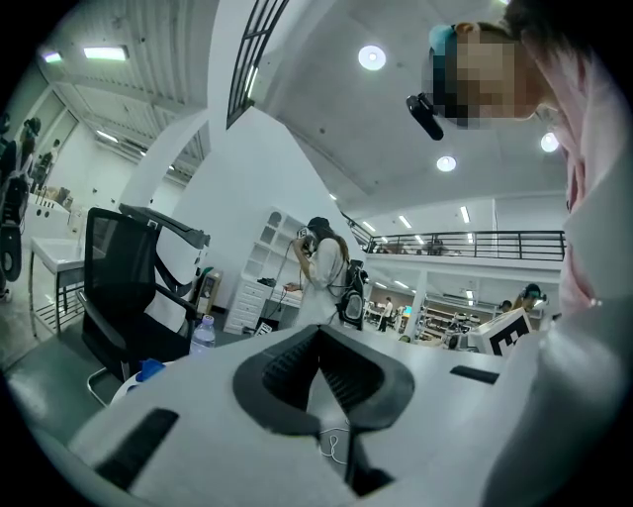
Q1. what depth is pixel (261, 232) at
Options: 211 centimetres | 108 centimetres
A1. 211 centimetres

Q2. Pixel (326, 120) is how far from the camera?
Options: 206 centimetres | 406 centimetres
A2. 406 centimetres

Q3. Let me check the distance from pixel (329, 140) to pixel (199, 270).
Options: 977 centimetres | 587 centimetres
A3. 587 centimetres

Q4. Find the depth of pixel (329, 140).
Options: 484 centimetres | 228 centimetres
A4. 484 centimetres

